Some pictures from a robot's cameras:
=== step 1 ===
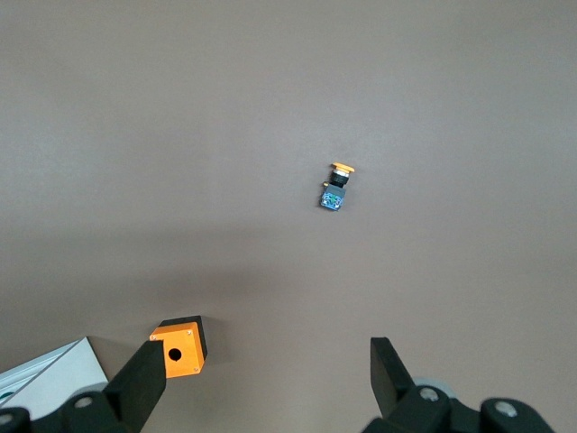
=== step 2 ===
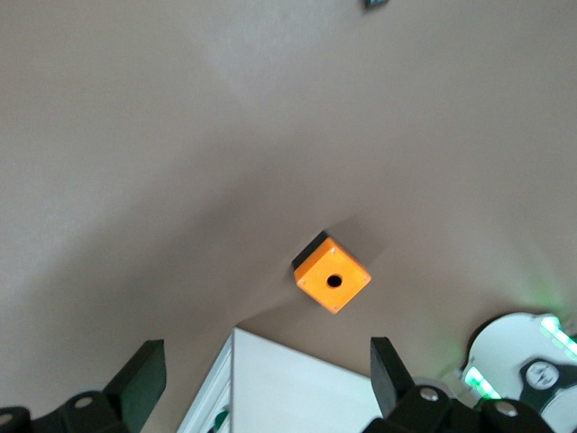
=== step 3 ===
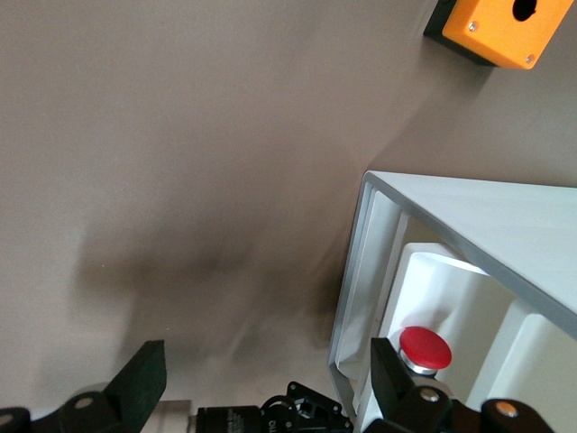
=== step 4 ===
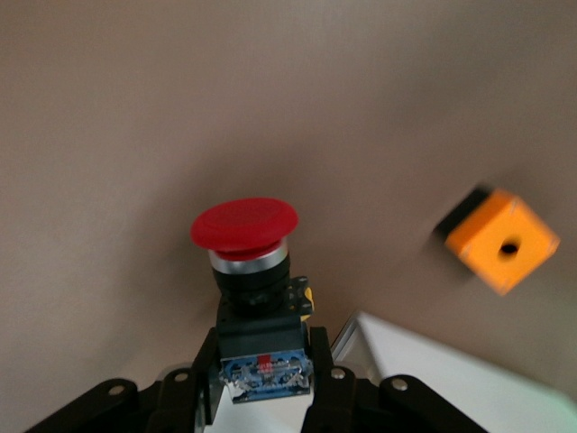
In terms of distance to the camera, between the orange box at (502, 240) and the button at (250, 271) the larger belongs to the orange box.
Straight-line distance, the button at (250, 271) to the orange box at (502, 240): 31.5 cm.
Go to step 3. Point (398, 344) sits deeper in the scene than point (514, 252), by 7.3 cm.
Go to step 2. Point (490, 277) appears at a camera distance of 57.6 cm.
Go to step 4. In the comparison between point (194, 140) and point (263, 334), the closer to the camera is point (263, 334).
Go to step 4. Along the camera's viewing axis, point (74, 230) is 38.6 cm out.
